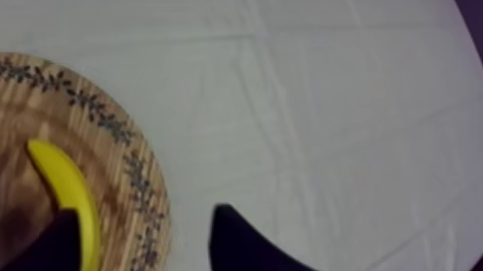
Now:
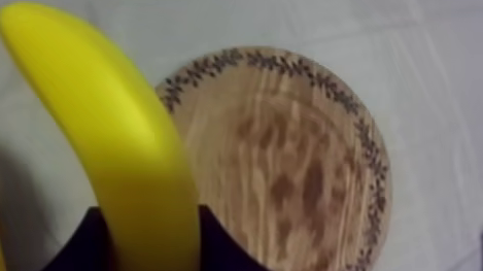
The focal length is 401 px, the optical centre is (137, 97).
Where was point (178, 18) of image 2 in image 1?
out of view
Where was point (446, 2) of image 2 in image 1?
[294, 13]
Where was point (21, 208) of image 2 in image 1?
out of view
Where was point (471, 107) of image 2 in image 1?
[305, 143]
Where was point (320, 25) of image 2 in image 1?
[107, 28]
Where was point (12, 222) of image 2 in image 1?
out of view
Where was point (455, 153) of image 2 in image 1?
[272, 199]
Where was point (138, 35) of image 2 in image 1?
out of view
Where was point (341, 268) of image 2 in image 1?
out of view
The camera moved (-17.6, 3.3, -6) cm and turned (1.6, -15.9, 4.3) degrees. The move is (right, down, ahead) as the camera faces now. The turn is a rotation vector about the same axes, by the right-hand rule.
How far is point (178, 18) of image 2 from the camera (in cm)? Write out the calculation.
Match in image 1: out of view, so can't triangulate
Estimated depth ~ 51.5 cm
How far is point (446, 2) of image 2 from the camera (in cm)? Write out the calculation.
Match in image 1: (294, 13)
Lens distortion: too large to triangulate
Estimated depth ~ 51.9 cm
